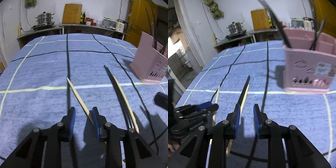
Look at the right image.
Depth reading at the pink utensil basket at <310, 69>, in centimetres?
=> around 12.8 cm
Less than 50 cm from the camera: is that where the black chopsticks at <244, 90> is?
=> yes
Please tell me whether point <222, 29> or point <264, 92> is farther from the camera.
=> point <222, 29>
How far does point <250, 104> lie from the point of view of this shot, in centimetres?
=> around 18.5 cm
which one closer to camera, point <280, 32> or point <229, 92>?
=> point <280, 32>
